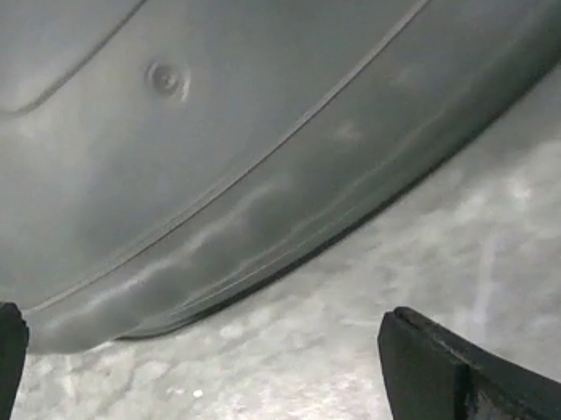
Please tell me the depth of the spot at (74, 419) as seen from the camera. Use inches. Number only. 10.2
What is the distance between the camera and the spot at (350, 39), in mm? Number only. 147
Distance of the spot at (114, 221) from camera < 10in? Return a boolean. True
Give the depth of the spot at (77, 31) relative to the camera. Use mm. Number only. 157
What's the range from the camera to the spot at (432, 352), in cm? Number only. 11.8
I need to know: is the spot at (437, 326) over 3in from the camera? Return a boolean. True
